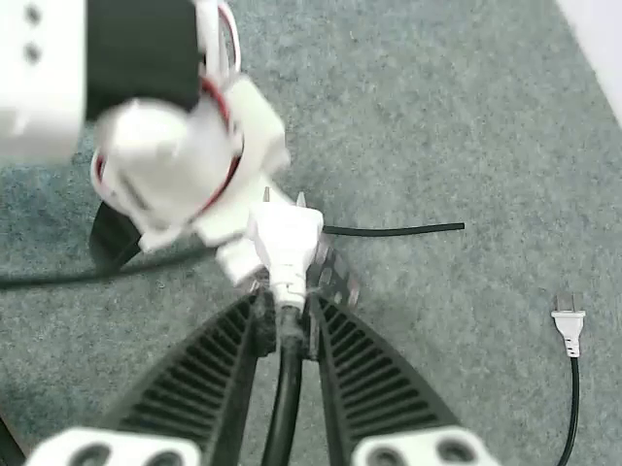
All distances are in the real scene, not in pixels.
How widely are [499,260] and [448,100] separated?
0.464 feet

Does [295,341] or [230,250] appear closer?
[295,341]

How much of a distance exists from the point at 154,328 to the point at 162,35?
8.22 inches

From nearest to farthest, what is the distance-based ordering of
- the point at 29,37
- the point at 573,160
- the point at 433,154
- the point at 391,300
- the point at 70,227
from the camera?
the point at 29,37, the point at 70,227, the point at 391,300, the point at 433,154, the point at 573,160

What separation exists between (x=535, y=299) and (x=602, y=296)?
7.5 centimetres

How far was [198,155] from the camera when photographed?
0.147 m

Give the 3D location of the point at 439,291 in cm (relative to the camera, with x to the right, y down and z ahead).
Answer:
(9.4, 4.6, 34.7)

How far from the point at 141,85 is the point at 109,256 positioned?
119 mm

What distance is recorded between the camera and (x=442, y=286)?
348 mm

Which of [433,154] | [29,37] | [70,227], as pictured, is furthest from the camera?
[433,154]

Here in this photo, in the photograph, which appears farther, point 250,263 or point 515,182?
point 515,182

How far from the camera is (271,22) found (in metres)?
0.333

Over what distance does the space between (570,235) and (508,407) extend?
16.0 centimetres

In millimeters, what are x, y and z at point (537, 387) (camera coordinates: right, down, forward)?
(179, 127, 363)

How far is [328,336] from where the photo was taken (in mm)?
110

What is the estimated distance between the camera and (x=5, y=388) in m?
0.255

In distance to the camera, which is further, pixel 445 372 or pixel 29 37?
pixel 445 372

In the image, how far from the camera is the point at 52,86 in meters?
0.109

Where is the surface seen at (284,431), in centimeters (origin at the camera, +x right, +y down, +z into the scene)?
(-0.9, 4.8, 10.7)

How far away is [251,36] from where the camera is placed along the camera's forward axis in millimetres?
326

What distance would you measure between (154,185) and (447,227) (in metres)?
0.257

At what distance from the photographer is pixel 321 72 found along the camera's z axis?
1.116 feet

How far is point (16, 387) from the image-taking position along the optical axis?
0.257 m
